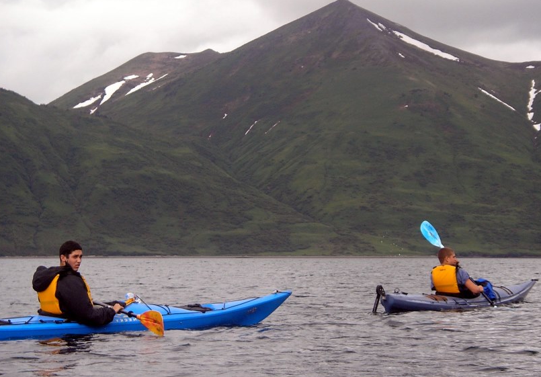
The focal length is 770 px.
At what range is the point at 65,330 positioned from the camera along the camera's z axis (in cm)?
2082

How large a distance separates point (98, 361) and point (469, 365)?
28.0 ft

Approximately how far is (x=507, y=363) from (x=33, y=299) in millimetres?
30876

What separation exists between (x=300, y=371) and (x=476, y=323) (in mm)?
11135

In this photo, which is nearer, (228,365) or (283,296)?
(228,365)

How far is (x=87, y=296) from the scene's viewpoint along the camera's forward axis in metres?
20.0

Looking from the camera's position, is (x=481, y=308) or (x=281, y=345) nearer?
(x=281, y=345)

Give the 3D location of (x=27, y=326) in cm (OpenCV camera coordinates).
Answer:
(-660, 376, 2084)

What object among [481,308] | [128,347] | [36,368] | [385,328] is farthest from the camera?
[481,308]

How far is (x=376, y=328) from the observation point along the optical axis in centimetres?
2547

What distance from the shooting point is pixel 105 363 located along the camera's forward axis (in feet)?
57.7

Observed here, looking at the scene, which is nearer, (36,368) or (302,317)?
(36,368)

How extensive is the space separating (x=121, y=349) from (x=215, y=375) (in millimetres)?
4763

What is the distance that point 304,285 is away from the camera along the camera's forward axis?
188 feet

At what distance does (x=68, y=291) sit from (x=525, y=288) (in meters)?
23.5

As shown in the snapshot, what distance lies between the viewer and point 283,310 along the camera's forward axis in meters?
32.4

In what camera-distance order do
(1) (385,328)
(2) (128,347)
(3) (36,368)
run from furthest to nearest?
(1) (385,328) > (2) (128,347) > (3) (36,368)

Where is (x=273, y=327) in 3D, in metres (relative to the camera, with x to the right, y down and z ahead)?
(0.11, 4.65, 25.64)

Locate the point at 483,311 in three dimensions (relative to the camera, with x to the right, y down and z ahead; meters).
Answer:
(8.23, 4.75, 29.57)

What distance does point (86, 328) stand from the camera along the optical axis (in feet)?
68.4

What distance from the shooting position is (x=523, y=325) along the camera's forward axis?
2567cm

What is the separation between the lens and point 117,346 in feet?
67.0

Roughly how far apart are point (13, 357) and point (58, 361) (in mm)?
1476
